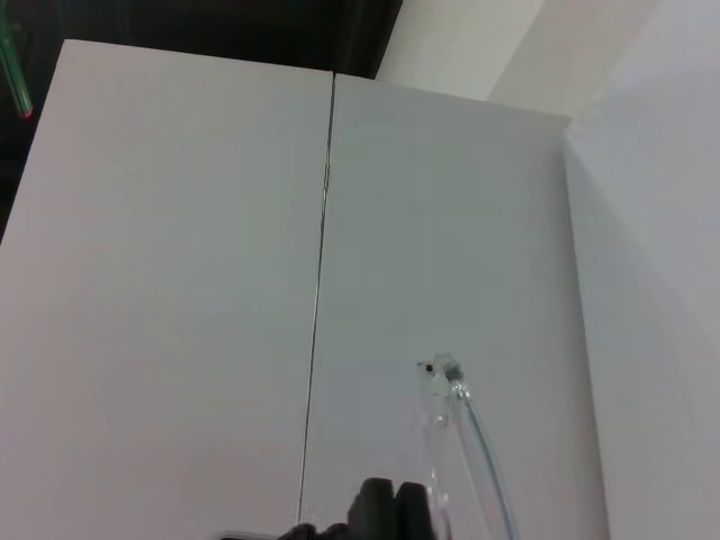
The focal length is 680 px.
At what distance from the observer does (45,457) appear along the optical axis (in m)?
0.72

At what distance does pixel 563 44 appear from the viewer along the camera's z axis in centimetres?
133.7

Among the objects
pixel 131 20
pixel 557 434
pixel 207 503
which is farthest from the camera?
pixel 131 20

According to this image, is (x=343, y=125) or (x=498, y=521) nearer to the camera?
(x=498, y=521)

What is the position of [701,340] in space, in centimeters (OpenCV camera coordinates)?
(34.2, 7.0, 70.4)

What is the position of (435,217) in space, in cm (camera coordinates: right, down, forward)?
(9.7, -7.7, 96.2)

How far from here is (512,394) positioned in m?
0.87

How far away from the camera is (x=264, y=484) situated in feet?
2.47

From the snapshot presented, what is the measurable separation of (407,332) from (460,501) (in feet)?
0.70

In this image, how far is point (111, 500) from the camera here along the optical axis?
711 millimetres

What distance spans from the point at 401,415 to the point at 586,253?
0.35 m

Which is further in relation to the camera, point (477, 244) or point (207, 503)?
point (477, 244)

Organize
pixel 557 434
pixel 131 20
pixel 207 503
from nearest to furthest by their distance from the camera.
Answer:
pixel 207 503
pixel 557 434
pixel 131 20

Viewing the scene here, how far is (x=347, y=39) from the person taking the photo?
3.20 metres

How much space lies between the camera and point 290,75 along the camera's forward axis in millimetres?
1000

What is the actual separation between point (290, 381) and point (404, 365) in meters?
0.14

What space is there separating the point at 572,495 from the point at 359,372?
29.7cm

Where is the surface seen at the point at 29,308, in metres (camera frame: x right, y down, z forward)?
(-0.383, 0.042, 0.780)

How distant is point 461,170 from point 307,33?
2778mm

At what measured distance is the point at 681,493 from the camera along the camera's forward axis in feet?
2.31

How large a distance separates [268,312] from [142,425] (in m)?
0.19

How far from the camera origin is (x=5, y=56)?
3.06 metres

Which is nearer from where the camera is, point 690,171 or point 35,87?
point 690,171
